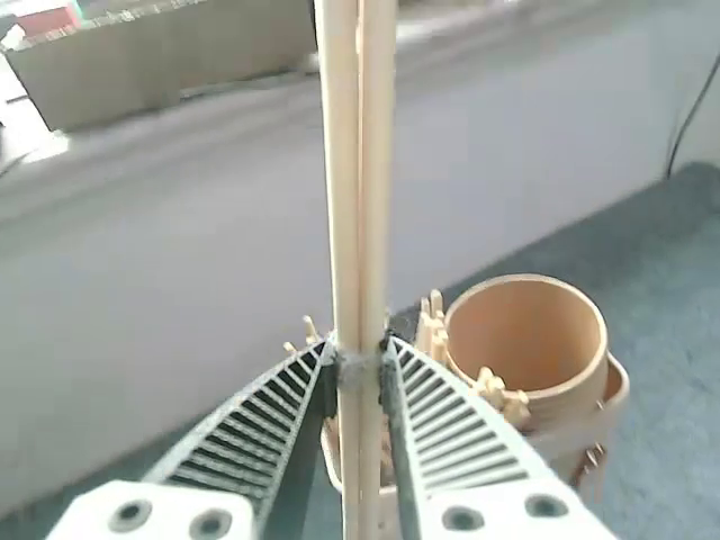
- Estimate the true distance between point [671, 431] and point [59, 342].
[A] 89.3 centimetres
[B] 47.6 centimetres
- [B]
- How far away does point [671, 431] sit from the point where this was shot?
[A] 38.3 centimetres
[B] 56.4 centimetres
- [A]
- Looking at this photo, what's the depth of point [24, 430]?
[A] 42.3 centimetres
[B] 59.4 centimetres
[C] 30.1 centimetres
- [A]
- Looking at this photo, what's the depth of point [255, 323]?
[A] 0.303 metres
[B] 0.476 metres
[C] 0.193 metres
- [B]
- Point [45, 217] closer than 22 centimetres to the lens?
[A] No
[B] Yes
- [A]
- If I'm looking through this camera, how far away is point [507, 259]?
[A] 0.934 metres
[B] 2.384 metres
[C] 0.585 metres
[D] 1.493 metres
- [C]
